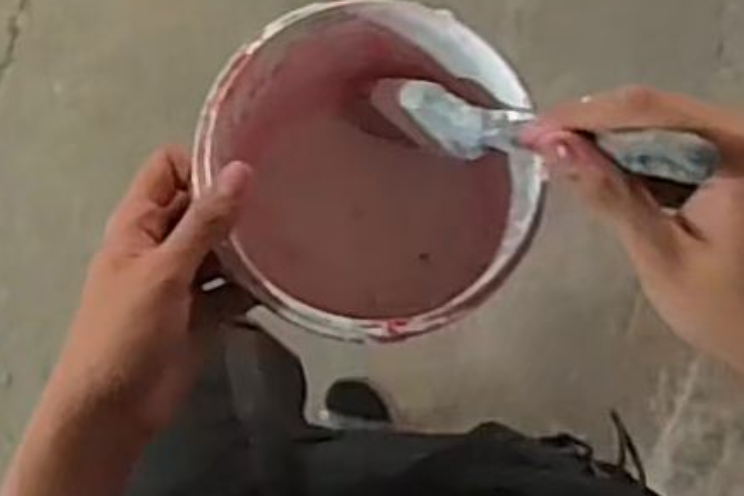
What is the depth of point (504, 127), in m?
0.492
